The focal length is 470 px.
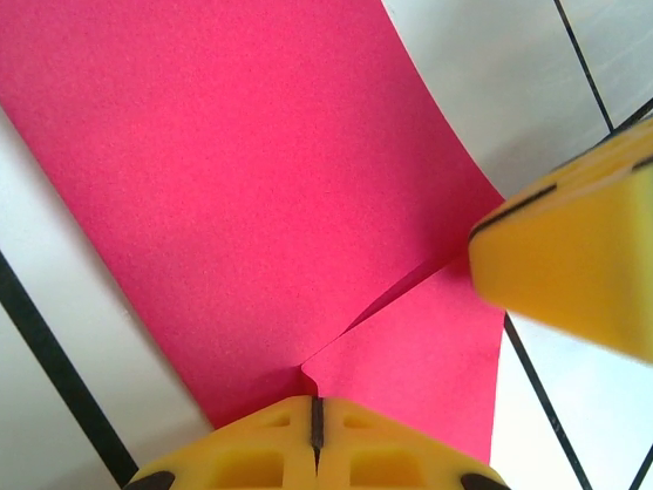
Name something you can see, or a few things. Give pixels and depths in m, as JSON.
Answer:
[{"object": "paper", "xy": [231, 181], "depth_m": 0.096}]

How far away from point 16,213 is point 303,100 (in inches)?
2.51

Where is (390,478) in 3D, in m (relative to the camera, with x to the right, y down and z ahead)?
(0.010, 0.037, 0.073)

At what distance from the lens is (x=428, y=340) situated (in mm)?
116

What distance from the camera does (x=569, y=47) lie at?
0.583ft

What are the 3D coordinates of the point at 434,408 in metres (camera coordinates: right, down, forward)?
(0.026, 0.040, 0.114)

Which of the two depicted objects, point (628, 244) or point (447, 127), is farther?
point (447, 127)

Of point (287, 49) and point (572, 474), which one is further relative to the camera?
point (572, 474)

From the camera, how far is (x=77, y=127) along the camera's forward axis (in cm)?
8.2

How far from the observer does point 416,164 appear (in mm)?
125

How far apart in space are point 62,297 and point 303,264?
0.05 metres

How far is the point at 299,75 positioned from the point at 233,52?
16 mm

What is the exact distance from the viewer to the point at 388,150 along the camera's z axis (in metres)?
0.12

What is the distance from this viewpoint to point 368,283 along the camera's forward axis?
0.362 ft

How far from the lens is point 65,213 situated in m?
0.08

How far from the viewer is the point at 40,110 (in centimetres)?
7.9

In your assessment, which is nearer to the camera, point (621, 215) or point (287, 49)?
point (621, 215)

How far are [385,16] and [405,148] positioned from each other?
0.121 feet
